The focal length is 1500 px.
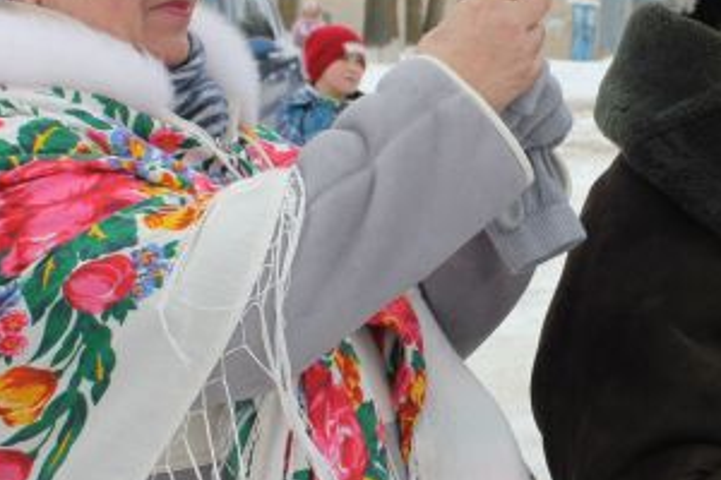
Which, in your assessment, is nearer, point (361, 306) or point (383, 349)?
point (361, 306)

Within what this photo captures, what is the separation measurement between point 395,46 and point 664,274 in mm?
18985

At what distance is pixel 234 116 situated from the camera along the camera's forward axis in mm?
1958

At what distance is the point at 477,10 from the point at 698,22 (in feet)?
1.67

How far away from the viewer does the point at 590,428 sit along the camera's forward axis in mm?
1796

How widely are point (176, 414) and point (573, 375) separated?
1.81 feet

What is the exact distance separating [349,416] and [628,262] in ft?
1.33

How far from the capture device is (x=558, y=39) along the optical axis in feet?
118

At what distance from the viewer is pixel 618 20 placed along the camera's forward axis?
35.0m

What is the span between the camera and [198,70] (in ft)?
6.44

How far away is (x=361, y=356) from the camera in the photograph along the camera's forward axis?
1.73m

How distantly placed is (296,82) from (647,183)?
14.1ft

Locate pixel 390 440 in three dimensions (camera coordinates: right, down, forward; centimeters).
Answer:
(4, 23, 175)

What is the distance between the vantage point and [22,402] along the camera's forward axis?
1528 millimetres

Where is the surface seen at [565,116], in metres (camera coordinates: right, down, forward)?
(0.23, -0.14, 1.67)

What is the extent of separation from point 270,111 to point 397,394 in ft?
13.4

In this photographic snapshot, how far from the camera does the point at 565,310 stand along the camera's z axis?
6.13ft

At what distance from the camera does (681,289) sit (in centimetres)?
176

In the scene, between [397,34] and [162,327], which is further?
[397,34]

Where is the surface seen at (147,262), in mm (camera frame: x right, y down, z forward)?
(-201, 21, 1476)

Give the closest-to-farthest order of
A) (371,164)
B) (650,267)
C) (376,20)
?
(371,164) < (650,267) < (376,20)

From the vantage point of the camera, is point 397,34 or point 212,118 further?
point 397,34

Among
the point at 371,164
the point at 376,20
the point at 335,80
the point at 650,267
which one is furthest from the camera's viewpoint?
the point at 376,20
